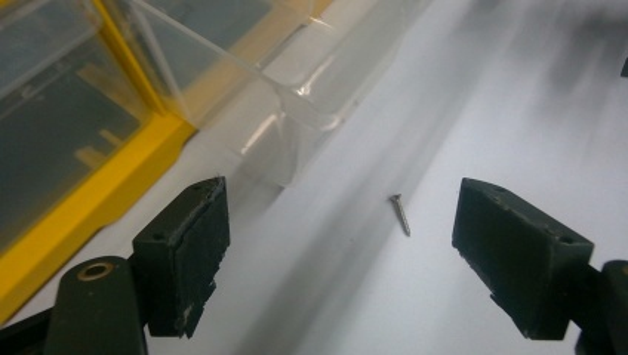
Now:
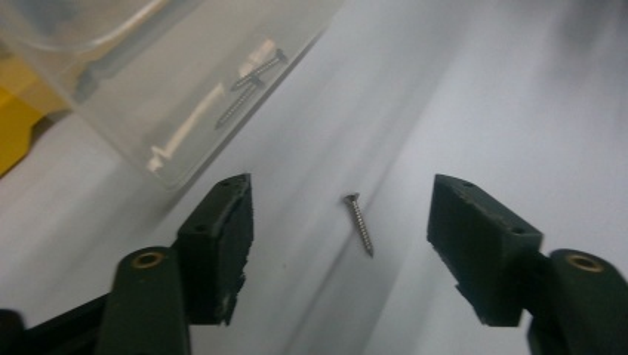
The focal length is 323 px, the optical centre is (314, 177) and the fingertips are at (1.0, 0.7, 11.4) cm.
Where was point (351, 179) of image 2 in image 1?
[394, 184]
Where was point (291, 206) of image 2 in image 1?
[355, 201]
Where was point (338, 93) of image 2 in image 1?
[385, 123]
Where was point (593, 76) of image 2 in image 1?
[575, 113]
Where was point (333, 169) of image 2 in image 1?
[383, 177]
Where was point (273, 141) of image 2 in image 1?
[341, 155]
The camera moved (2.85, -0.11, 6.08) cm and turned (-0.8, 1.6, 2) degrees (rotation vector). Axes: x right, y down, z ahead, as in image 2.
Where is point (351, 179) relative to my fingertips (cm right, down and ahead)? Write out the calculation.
In image 1: (394, 184)
Lens distortion: small
With the camera's turn undone = (394, 184) rotated by (0.8, -1.6, -2) degrees = (385, 177)
Disparity in x = 385 - 351 = 34 px
Pixels from centre = 385 - 314 = 71 px
Depth = (focal length * move right - pixels from centre * move ahead) / disparity = (323 * 2.85 - 71 * 6.08) / 34 = (920.55 - 431.68) / 34 = 488.87 / 34 = 14.4 cm
Right of the camera = (x - centre x) * depth / focal length = (351 - 314) * 14.4 / 323 = 1.6 cm
Down from the camera = (y - centre y) * depth / focal length = (179 - 177) * 14.4 / 323 = 0.1 cm
Offset = (right, down, depth) - fingertips = (1.6, 0.1, 14.4) - (1.0, 0.7, 11.4) = (0.6, -0.6, 3.0) cm
Between the fingers? no
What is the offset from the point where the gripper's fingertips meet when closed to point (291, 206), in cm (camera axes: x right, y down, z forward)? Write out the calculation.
In image 1: (355, 201)
Lens distortion: small
With the camera's turn undone = (355, 201) rotated by (0.8, -1.6, -2) degrees = (347, 195)
Disparity in x = 347 - 291 = 56 px
Pixels from centre = 347 - 314 = 33 px
Depth = (focal length * move right - pixels from centre * move ahead) / disparity = (323 * 2.85 - 33 * 6.08) / 56 = (920.55 - 200.64) / 56 = 719.91 / 56 = 12.9 cm
Right of the camera = (x - centre x) * depth / focal length = (291 - 314) * 12.9 / 323 = -0.9 cm
Down from the camera = (y - centre y) * depth / focal length = (206 - 177) * 12.9 / 323 = 1.2 cm
Offset = (right, down, depth) - fingertips = (-0.9, 1.2, 12.9) - (1.0, 0.7, 11.4) = (-1.9, 0.5, 1.5) cm
Between the fingers? maybe
